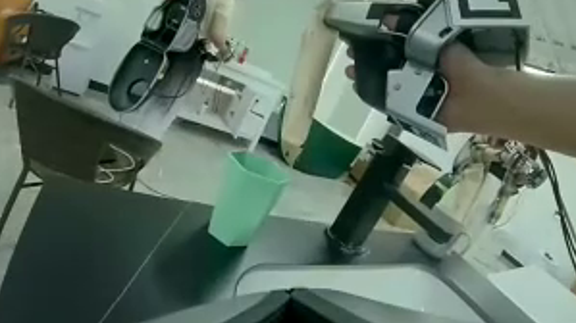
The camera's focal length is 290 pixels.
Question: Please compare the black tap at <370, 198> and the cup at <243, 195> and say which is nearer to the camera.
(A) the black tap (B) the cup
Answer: B

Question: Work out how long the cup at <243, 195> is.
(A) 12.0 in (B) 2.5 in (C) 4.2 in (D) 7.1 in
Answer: C

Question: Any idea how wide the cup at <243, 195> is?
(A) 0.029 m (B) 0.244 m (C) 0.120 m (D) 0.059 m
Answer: D

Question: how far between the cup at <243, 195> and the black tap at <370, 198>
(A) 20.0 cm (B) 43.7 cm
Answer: A

